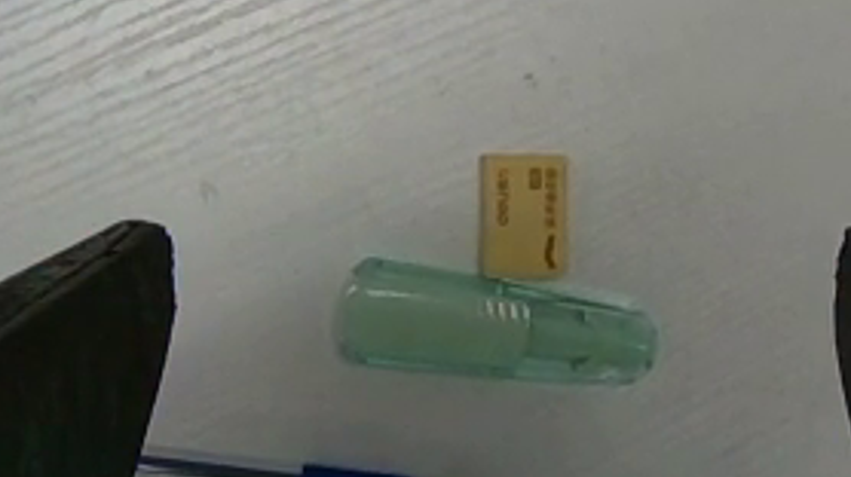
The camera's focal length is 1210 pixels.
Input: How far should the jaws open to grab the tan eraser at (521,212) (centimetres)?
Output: About 2.3 centimetres, judging by the image.
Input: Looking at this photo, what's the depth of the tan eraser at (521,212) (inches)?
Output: Close to 12.4 inches.
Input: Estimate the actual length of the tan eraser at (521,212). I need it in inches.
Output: 1.3 inches end to end.
